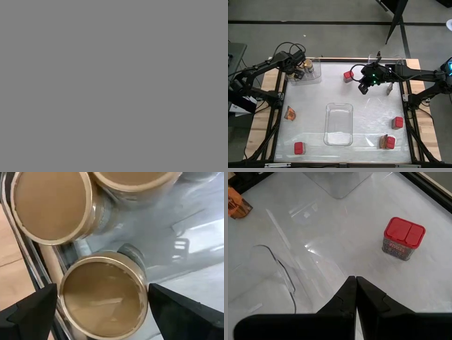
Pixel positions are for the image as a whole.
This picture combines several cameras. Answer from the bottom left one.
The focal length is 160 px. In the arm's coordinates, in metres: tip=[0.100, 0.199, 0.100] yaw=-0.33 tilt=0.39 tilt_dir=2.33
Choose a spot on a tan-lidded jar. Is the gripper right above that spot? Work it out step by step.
Tan-lidded jar: at (103, 297)
Where the gripper would land: (104, 291)
Offset right in the picture ≈ 0.001 m
Offset up in the picture ≈ -0.002 m
Picture right, in the arm's axes = (cos(yaw), sin(yaw)) = (cos(-0.33), sin(-0.33)) = (0.946, -0.324)
Picture up, in the arm's axes = (-sin(yaw), cos(yaw)) = (0.324, 0.946)
Move = offset right × picture right + offset up × picture up = 0.001 × (0.946, -0.324) + (-0.002) × (0.324, 0.946) = (0.000, -0.002) m
Target = tip + move = (0.100, 0.199) + (0.000, -0.002) = (0.100, 0.197) m
Length of the move = √(0.000² + (-0.002)²) = 0.002 m
Lined up (within 0.02 m)? 0.002 < 0.02, so yes
